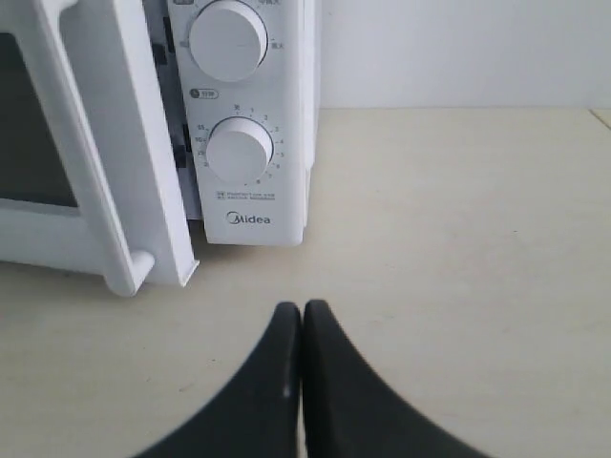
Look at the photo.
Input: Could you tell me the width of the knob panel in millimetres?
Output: About 44mm
